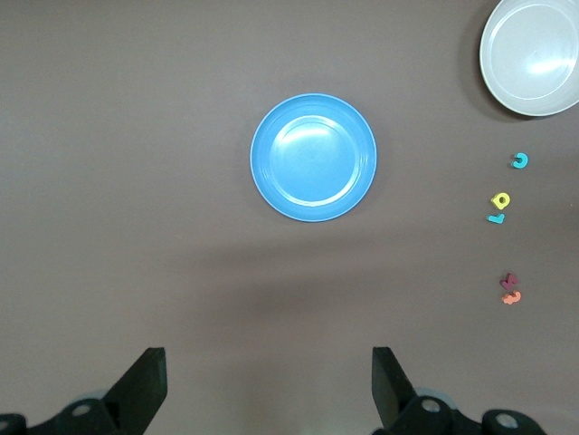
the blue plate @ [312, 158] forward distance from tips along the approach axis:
16.3 in
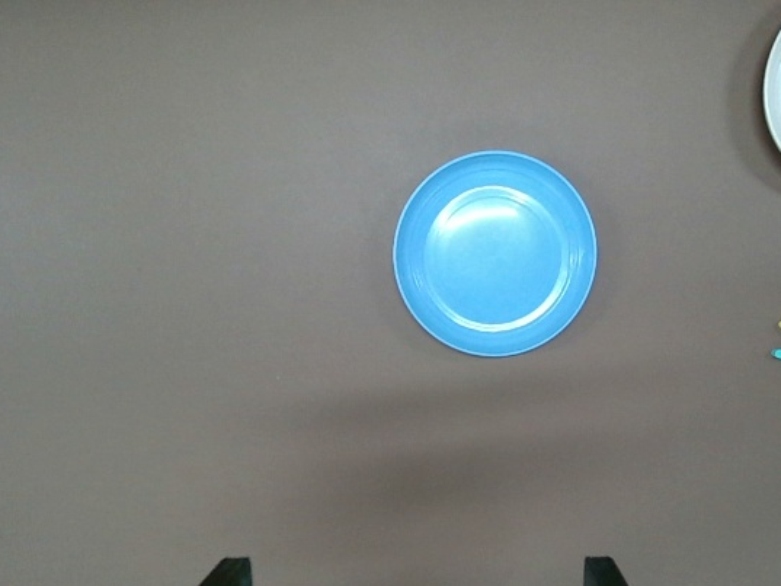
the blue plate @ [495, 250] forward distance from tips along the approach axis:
16.3 in
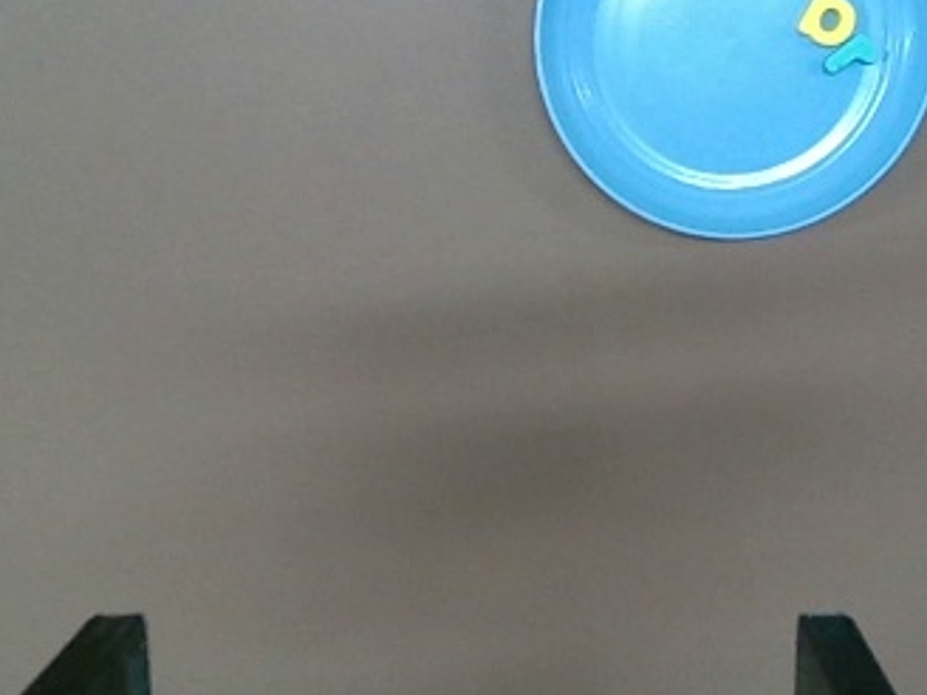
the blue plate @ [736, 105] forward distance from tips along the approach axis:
15.8 in
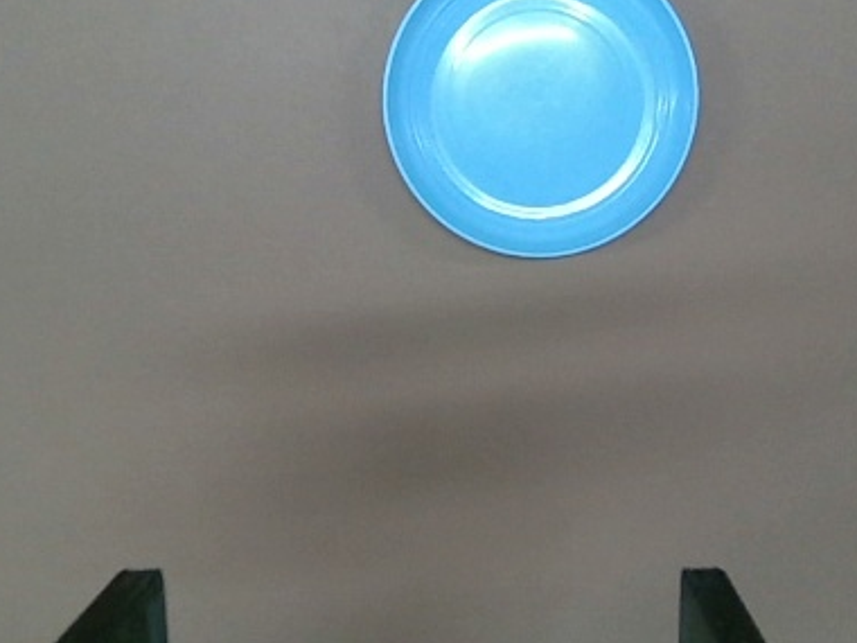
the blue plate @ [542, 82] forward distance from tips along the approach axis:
16.2 in
